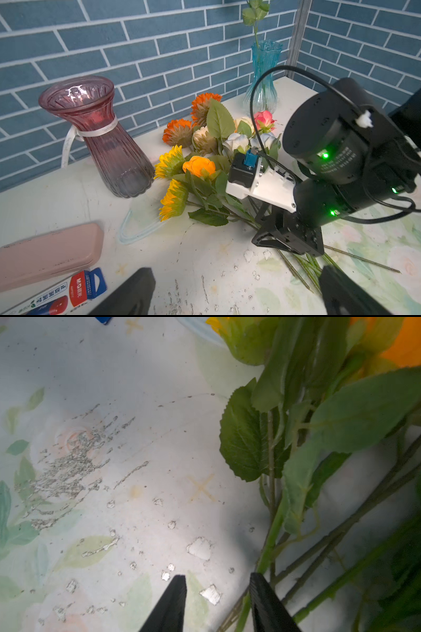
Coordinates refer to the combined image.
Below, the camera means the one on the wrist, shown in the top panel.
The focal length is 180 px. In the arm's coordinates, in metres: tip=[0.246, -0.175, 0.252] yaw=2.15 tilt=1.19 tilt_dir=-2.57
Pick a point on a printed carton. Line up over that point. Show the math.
Printed carton: pixel (57, 295)
Going straight down, the gripper lands at: (232, 312)
Gap right in the image ≈ -0.274 m
Gap up in the image ≈ 0.019 m
Image right, in the arm's axes = (cos(yaw), sin(yaw)) = (cos(2.15), sin(2.15)) = (-0.547, 0.837)
Image up, in the arm's axes = (-sin(yaw), cos(yaw)) = (-0.837, -0.547)
Move = gap right * image right + gap up * image up = -0.274 * (-0.547, 0.837) + 0.019 * (-0.837, -0.547) = (0.134, -0.240) m
New position = tip + move = (0.246, -0.175) + (0.134, -0.240) = (0.380, -0.415) m
Distance to move = sqrt(0.134^2 + (-0.240)^2) = 0.275 m
Already lined up (within 0.02 m)? 0.275 >= 0.02, so no
